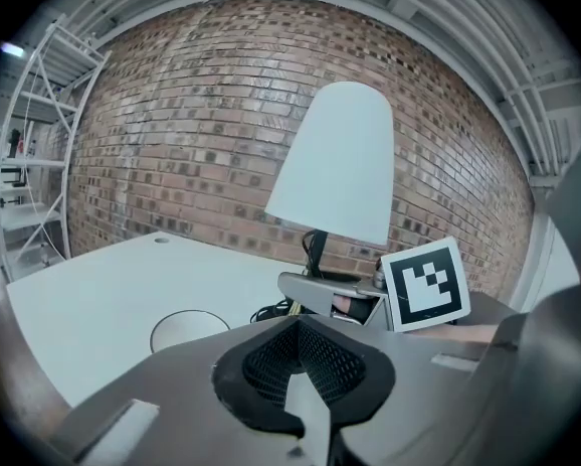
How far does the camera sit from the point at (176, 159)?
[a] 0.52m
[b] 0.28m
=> [a] 0.52m
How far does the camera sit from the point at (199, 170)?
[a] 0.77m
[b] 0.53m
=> [b] 0.53m
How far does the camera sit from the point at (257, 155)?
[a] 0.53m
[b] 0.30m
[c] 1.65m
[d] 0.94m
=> [a] 0.53m
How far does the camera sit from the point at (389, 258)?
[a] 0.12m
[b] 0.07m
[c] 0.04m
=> [a] 0.12m
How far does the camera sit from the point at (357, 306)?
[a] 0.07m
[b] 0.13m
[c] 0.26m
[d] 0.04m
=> [b] 0.13m
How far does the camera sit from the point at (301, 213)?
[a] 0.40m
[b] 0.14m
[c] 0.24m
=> [b] 0.14m
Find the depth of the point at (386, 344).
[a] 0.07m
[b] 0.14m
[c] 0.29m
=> [a] 0.07m
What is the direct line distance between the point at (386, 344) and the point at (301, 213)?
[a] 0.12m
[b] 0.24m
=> [a] 0.12m
